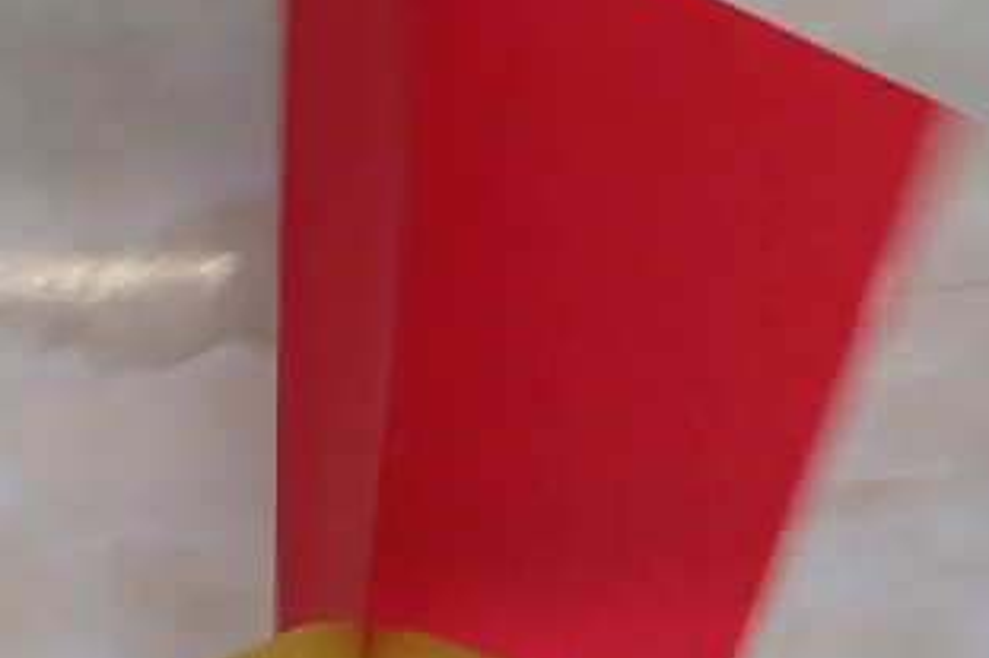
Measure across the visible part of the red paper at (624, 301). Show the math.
Actual span ≈ 9.8 cm
Edge pixels: (286, 172), (835, 383)
Span in the image = √((835 - 286)² + (383 - 172)²) = 588 px
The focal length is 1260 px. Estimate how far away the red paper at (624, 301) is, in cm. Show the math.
Depth = focal length · actual span / span in the image = 1260 · 9.8 / 588 = 21.0 cm
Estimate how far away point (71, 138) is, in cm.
20.3
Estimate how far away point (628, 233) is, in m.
0.198
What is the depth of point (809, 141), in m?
0.208
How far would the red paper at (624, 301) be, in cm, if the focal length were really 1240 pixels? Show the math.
Depth = focal length · actual span / span in the image = 1240 · 9.8 / 588 = 20.7 cm
